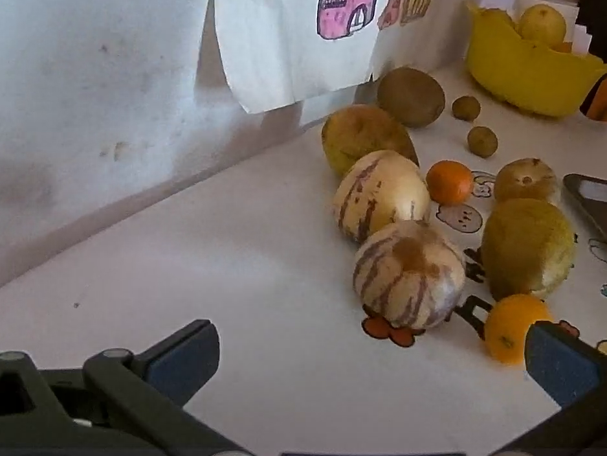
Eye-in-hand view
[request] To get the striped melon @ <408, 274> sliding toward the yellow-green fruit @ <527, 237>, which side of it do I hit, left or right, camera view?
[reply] left
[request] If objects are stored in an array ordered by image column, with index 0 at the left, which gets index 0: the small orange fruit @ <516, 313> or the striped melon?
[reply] the striped melon
